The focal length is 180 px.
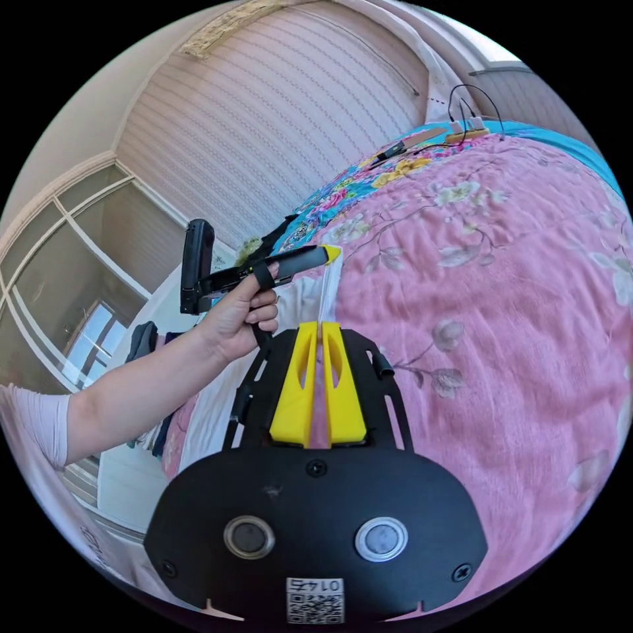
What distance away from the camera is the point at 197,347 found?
0.186 metres

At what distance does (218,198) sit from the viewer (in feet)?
4.109

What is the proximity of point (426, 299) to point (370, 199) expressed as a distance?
14.66 inches

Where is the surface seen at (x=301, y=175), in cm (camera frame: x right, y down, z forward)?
(-10.4, -111.8, 111.9)

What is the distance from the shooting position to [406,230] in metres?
0.220

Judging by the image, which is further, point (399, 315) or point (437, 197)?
point (437, 197)

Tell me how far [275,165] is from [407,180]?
1247 millimetres

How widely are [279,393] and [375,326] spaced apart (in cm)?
13.4

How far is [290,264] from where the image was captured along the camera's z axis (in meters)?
0.186

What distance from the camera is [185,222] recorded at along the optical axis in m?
1.385

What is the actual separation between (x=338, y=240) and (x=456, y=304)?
0.906 ft

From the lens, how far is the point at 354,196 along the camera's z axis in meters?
0.513

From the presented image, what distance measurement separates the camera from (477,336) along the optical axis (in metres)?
0.099

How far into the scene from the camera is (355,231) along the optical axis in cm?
31.6

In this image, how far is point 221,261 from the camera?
1.493 m

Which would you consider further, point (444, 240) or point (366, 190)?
point (366, 190)

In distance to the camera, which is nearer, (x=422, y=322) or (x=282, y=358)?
(x=282, y=358)

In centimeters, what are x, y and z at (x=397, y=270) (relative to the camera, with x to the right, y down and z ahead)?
(9.7, -6.3, 20.0)

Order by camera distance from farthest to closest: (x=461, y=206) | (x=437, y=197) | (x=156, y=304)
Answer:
1. (x=156, y=304)
2. (x=437, y=197)
3. (x=461, y=206)

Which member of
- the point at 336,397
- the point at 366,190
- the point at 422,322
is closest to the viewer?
the point at 336,397

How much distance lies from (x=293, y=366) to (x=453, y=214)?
0.267 meters

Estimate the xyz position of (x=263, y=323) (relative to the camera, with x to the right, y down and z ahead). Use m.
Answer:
(-0.062, -0.001, 0.213)

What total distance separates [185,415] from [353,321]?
0.565 meters
